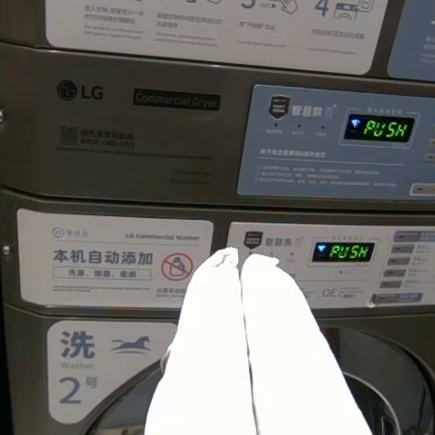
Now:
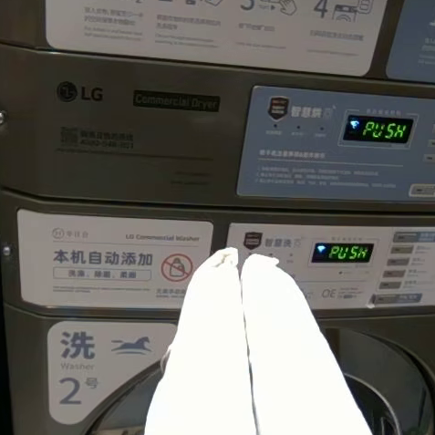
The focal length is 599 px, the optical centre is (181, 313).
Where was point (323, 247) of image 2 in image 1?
[323, 246]
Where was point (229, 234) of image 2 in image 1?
[229, 234]
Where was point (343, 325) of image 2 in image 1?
[343, 324]
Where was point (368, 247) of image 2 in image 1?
[369, 246]
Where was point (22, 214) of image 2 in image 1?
[22, 213]
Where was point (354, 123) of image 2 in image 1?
[355, 122]
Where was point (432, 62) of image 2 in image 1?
[434, 61]
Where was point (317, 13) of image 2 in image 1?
[318, 11]
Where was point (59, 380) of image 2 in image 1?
[59, 380]
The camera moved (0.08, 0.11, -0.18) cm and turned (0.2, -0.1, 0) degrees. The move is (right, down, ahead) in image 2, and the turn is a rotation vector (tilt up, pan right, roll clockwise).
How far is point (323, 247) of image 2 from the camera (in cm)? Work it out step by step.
Same point in image 1: (323, 246)
Lens distortion: small
With the camera's turn undone = (323, 246) rotated by (-0.2, 0.1, 0) degrees = (324, 248)
Shift in x = 324 − 323 = 1 px, too small to triangulate
Depth ≈ 63.6 cm
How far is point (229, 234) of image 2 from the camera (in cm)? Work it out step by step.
Same point in image 1: (229, 234)
Lens distortion: small
With the camera's turn undone = (229, 234) rotated by (-0.2, 0.1, 0) degrees = (230, 236)
Shift in y = 236 − 234 = 2 px, too small to triangulate
Depth ≈ 60.9 cm
